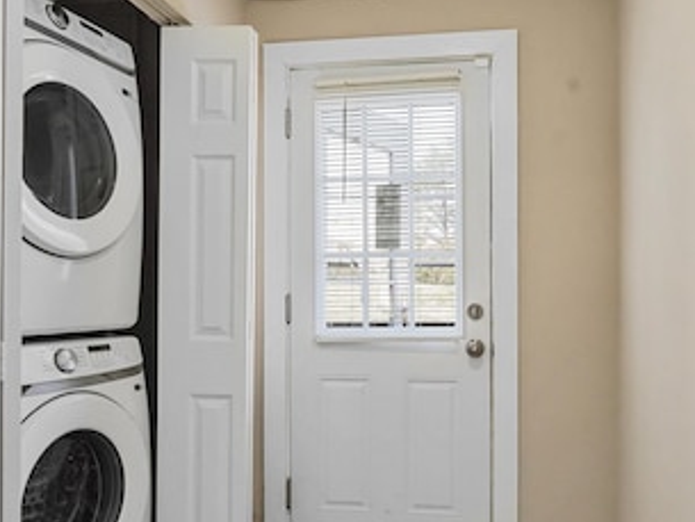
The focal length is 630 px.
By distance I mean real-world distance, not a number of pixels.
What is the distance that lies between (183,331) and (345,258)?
2.50ft

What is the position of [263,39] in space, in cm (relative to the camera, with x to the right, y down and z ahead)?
(-34, -93, 280)

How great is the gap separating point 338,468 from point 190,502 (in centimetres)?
66

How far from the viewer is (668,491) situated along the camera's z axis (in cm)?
161

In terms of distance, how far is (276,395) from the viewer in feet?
8.66

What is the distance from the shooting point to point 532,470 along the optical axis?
7.89 feet

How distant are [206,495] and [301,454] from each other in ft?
1.85

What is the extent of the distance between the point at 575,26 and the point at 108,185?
183 centimetres

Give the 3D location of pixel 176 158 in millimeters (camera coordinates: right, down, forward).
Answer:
(-565, -340, 2232)

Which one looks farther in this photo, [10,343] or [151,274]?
[151,274]

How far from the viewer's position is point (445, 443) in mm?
2488

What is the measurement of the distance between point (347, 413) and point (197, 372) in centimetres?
71

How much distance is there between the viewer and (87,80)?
201 centimetres

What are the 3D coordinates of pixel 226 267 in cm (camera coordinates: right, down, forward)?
(-40, 3, 219)

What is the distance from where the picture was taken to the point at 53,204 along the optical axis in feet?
6.27

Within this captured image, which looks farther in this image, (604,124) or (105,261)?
(604,124)

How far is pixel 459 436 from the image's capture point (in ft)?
8.12

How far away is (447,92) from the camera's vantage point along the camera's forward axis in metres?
2.60

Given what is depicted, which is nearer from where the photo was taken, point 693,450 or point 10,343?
point 10,343

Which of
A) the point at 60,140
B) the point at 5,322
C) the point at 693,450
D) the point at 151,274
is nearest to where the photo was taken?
the point at 5,322

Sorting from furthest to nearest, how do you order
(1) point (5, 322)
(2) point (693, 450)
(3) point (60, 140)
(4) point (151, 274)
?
(4) point (151, 274)
(3) point (60, 140)
(2) point (693, 450)
(1) point (5, 322)

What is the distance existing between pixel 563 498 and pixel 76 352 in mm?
1822

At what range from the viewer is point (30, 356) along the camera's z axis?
1.75m
